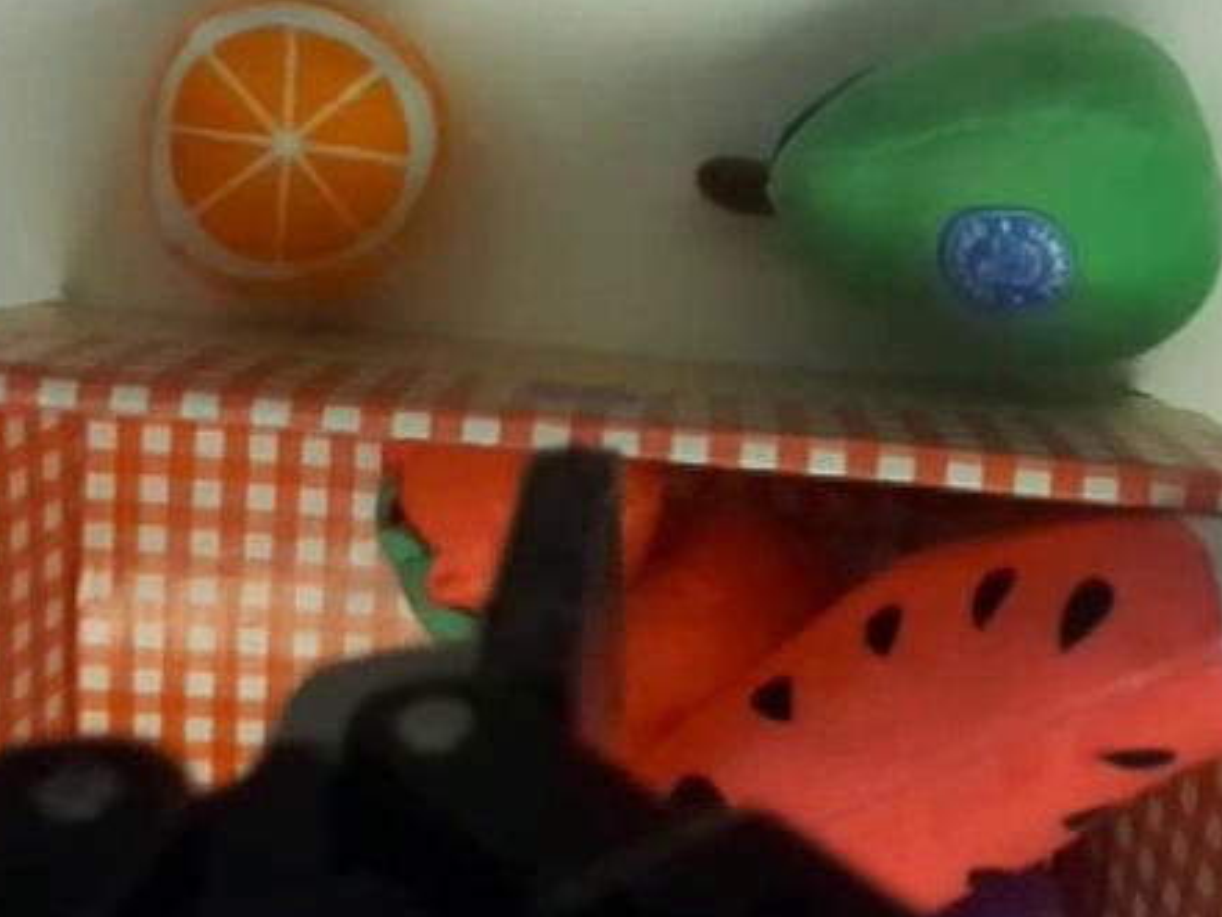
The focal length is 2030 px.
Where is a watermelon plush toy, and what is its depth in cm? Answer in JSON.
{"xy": [1023, 646], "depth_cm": 31.0}
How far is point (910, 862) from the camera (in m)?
0.33
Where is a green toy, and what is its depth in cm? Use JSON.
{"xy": [1023, 184], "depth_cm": 34.1}
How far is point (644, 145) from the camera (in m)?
0.40
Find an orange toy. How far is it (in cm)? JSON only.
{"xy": [292, 148], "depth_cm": 35.5}
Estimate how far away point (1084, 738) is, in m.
0.30
